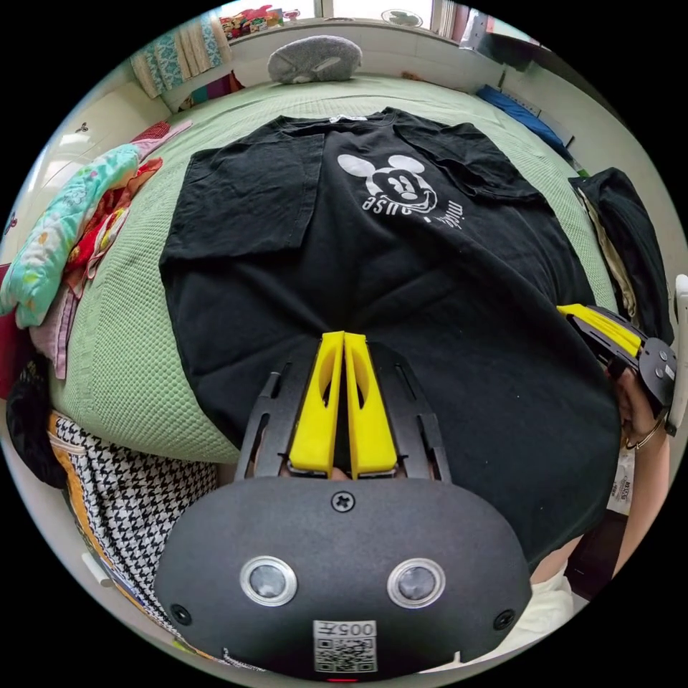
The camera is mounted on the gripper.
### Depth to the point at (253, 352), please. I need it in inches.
6.6 in

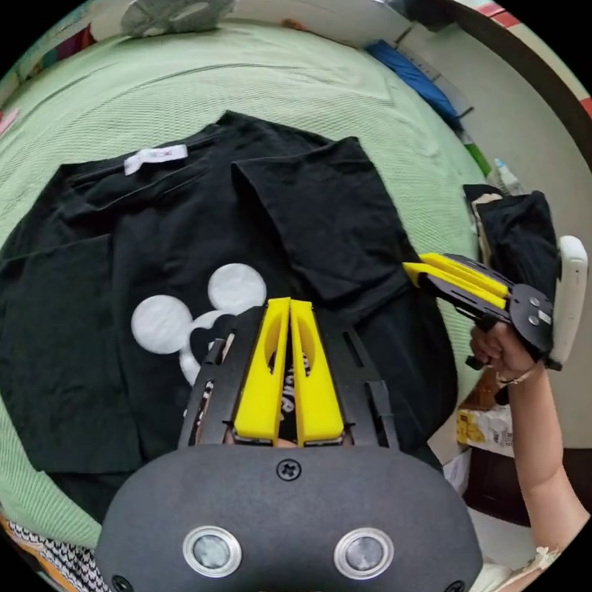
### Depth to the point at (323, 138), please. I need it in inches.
9.9 in

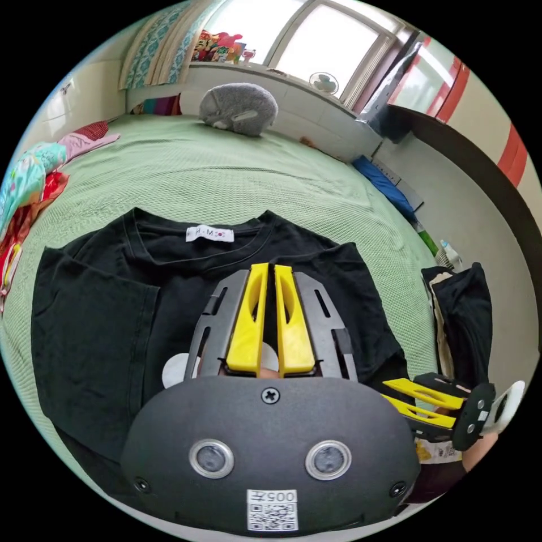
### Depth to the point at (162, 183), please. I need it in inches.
9.7 in

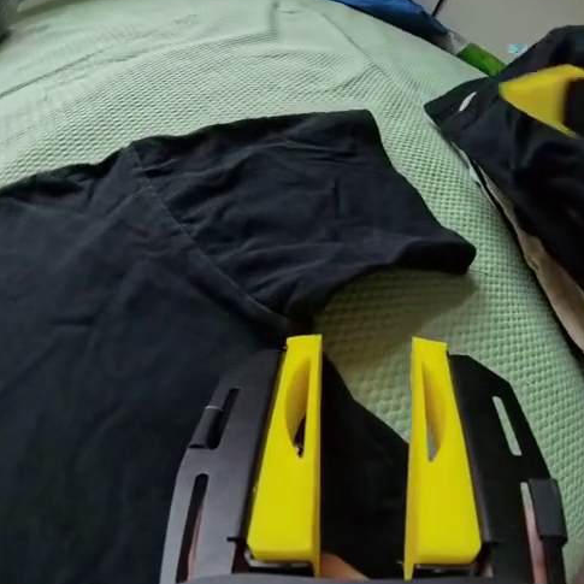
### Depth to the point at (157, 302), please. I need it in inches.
7.0 in

